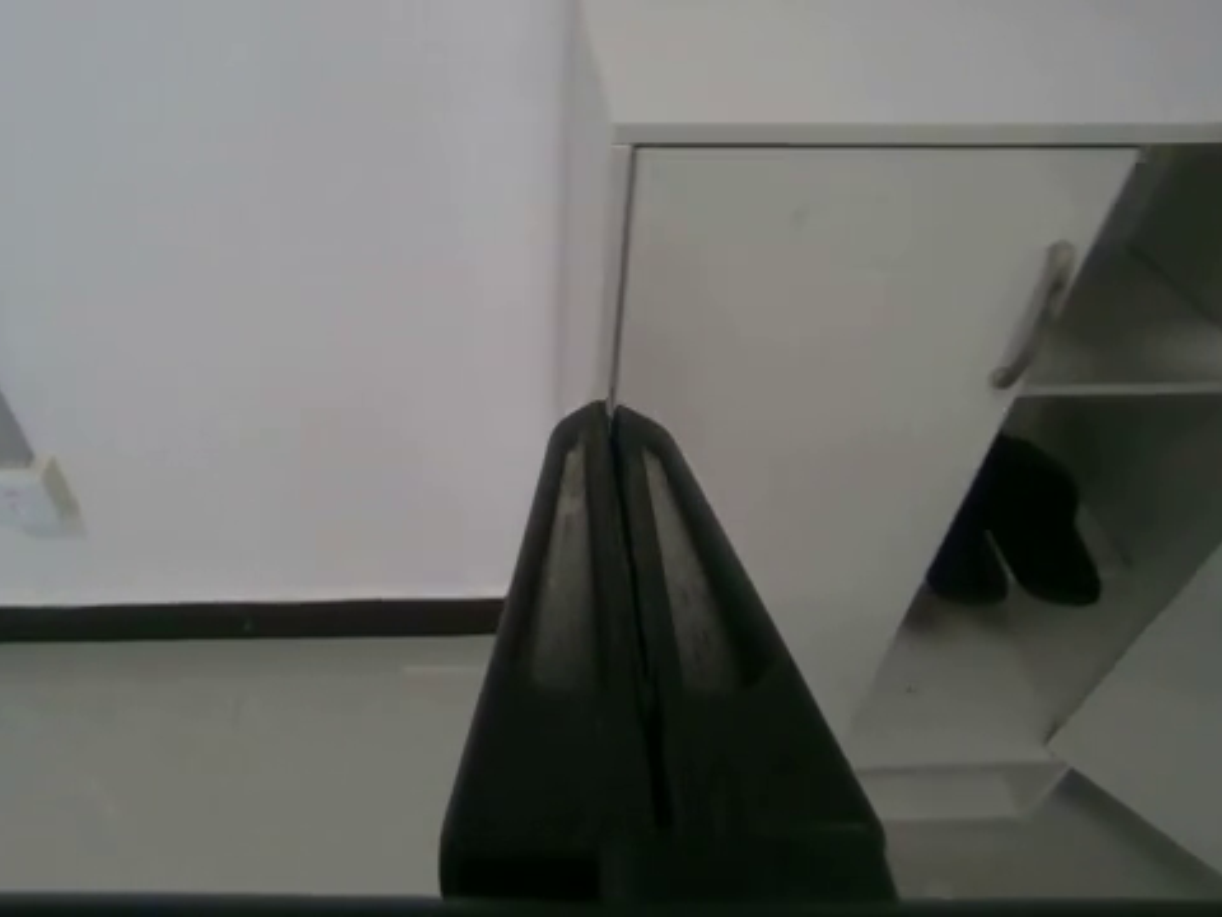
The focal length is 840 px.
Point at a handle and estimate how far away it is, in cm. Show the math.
Location: (1045, 306)
Edge pixels: (1004, 389), (1071, 243)
Apparent size = √((1071 − 1004)² + (389 − 243)²) = 161 px
Real size ≈ 8.1 cm
Distance from the camera = focal length × real size ÷ apparent size = 840 × 8.1 ÷ 161 = 42.3 cm
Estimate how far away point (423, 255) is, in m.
0.664
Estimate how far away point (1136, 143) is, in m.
0.360
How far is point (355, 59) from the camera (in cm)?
56.9
